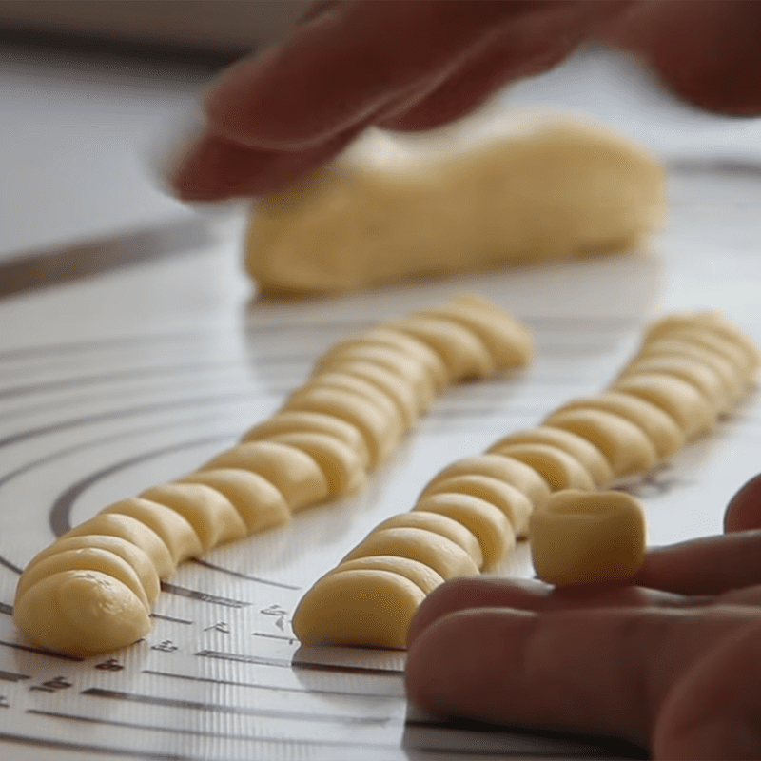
**How long is it, the cut dough segment at (457, 204) (cm)?**
Roughly 11.7 cm at its longest.

**What's farther from the viewpoint: the cut dough segment at (457, 204) or the rolled dough rope at (265, 491)?**
The farther one is the cut dough segment.

**How far would I have to move to get from the rolled dough rope at (265, 491) to the cut dough segment at (457, 204) in a straight line (cm)?**
Straight line: 21.0 cm.

